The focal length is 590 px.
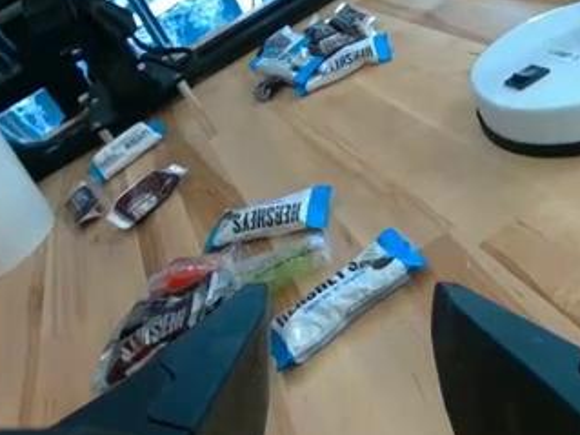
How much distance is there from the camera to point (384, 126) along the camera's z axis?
433 millimetres

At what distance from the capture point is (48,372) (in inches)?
15.34

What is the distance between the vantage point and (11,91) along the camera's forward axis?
43.82 inches

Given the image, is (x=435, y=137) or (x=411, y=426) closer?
(x=411, y=426)

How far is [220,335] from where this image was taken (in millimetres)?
81

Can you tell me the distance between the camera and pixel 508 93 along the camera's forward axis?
33.4 cm

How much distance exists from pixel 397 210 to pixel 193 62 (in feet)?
1.529

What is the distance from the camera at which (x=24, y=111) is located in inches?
45.89

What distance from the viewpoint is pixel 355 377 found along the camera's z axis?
0.884 feet

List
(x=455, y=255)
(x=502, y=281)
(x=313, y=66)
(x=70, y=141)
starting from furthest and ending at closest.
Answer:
(x=70, y=141) > (x=313, y=66) > (x=455, y=255) > (x=502, y=281)

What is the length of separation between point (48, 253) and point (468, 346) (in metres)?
0.508

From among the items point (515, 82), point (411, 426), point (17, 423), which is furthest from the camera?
point (17, 423)

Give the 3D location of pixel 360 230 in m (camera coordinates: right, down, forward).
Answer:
(0.043, 0.007, 0.352)

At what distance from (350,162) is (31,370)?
0.259 m

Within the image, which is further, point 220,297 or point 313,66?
point 313,66

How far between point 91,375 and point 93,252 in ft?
0.498

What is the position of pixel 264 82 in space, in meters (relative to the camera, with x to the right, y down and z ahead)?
(-0.025, -0.137, 0.595)

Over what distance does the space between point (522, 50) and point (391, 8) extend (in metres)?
0.280

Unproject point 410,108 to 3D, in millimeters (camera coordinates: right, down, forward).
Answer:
(90, -82, 438)

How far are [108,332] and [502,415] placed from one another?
0.352 metres

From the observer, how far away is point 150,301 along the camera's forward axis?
0.379 metres

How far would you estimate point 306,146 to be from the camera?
465 mm
